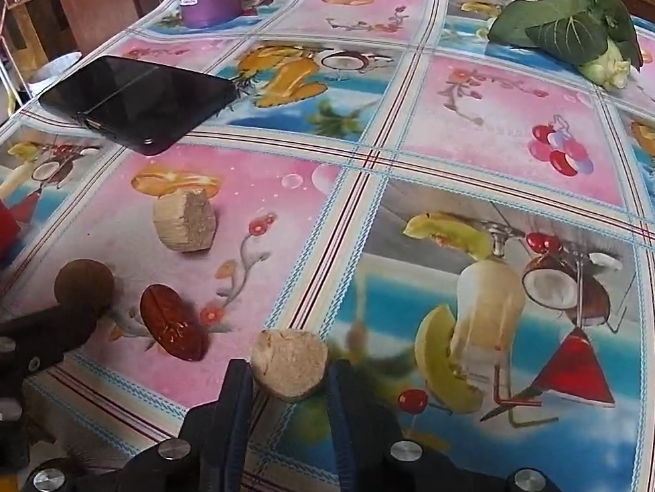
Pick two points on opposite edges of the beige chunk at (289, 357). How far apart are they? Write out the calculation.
Actual size ≈ 2.2 cm
Edge pixels: (289, 330), (289, 401)
Apparent size = 401 − 330 = 71 px
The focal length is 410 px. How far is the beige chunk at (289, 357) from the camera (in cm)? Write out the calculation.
Distance = focal length × actual size ÷ apparent size = 410 × 2.2 ÷ 71 = 12.7 cm
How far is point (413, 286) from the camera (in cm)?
14.7
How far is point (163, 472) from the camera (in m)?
0.070
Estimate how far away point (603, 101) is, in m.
0.214
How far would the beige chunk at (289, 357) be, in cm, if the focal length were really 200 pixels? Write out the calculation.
Distance = focal length × actual size ÷ apparent size = 200 × 2.2 ÷ 71 = 6.2 cm
